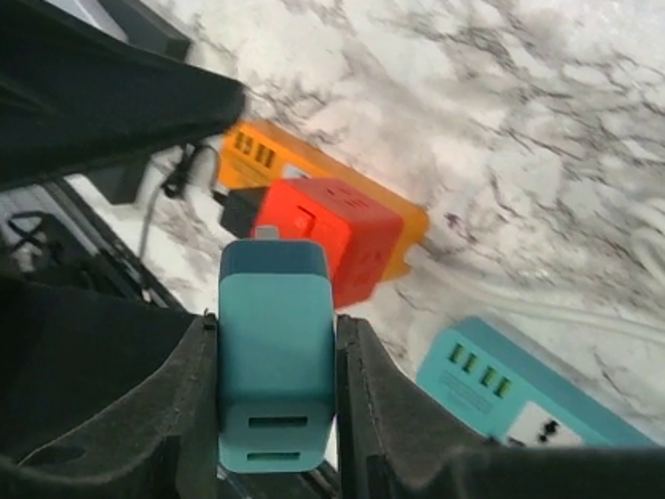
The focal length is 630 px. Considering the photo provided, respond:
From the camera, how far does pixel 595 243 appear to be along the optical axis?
33.7cm

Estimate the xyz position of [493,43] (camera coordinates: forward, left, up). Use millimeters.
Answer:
(357, -92, 117)

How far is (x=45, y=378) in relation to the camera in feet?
0.615

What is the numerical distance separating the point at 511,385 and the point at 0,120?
29.6cm

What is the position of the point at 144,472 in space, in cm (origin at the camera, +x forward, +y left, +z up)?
(6.4, 1.9, -2.3)

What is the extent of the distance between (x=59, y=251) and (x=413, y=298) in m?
0.400

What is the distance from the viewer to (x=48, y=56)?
12.8 cm

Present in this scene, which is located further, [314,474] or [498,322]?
[314,474]

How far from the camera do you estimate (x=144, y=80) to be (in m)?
0.128

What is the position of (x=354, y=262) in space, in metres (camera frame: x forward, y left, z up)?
(0.343, -0.012, -0.007)

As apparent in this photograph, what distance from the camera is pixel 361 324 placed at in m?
0.136

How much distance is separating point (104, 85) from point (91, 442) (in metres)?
0.077

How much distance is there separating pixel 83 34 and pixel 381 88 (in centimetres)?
29.2

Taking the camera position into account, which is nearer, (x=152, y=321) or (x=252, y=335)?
(x=252, y=335)

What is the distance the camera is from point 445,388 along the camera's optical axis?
36.8cm

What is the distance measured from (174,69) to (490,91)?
266 millimetres

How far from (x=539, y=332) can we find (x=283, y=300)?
0.847ft

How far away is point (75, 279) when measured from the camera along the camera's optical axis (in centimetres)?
59.7

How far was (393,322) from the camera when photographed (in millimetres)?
420

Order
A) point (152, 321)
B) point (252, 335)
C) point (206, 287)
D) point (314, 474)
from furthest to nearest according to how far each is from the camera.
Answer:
point (206, 287) → point (314, 474) → point (152, 321) → point (252, 335)

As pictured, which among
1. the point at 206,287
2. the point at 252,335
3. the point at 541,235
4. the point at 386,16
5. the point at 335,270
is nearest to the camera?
the point at 252,335

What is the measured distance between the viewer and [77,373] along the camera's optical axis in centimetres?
18.9

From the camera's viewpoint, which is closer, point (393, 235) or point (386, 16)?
point (393, 235)
